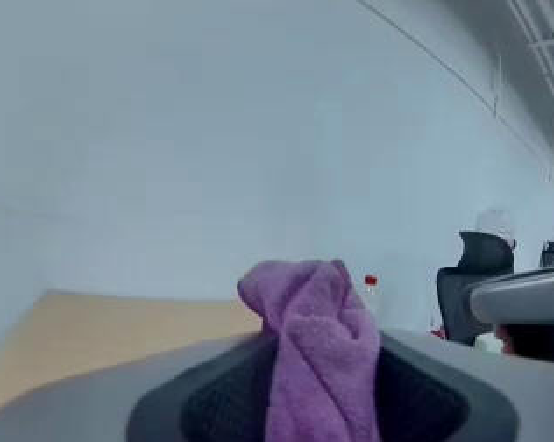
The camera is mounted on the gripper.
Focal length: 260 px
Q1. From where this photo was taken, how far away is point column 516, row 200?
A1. That's 202.2 cm.

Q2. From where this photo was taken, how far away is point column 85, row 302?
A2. That's 72.0 cm.

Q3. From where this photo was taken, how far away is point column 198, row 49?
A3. That's 82.5 cm.

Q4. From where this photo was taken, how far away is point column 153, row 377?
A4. That's 6.9 cm.

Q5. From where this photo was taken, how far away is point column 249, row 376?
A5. That's 8.6 cm.

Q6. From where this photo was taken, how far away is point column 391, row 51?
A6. That's 113.8 cm.

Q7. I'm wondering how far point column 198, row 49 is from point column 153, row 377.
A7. Roughly 102.8 cm.

